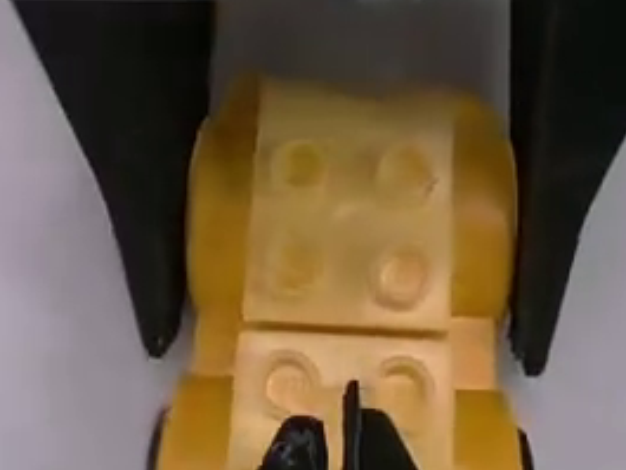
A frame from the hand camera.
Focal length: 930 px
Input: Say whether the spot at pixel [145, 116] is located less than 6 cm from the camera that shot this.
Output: No
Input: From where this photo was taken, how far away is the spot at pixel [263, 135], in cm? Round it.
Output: 15 cm
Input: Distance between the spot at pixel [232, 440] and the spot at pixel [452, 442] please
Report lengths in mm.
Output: 33 mm
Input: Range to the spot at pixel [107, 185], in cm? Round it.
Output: 15 cm
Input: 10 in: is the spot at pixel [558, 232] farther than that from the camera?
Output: No
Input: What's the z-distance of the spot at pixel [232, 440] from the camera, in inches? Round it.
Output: 6 in
